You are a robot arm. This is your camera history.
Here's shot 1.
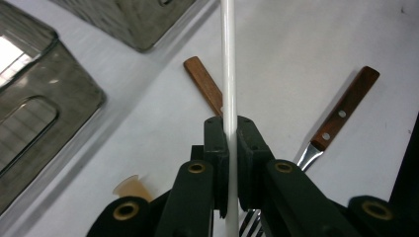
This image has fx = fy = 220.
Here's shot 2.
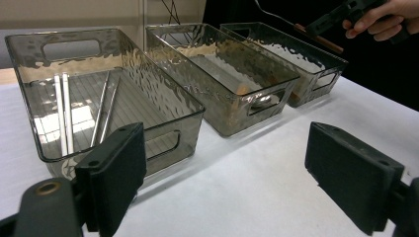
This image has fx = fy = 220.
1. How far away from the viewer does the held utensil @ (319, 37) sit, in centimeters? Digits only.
40.3
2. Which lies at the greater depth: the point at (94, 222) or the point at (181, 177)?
point at (181, 177)
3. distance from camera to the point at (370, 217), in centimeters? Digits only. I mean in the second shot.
6.9
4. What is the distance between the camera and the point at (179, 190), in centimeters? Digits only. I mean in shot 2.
24.1
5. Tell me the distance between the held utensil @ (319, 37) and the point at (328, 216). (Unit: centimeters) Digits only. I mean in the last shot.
31.7
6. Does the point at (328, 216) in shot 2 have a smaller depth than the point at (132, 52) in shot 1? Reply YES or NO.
NO.
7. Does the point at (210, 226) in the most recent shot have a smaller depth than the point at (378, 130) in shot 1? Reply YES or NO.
NO.
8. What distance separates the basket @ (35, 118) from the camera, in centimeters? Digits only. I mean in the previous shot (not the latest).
13.7
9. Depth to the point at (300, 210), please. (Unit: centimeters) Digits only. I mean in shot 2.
24.6
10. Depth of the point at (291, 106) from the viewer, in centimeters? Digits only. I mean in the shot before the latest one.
19.4
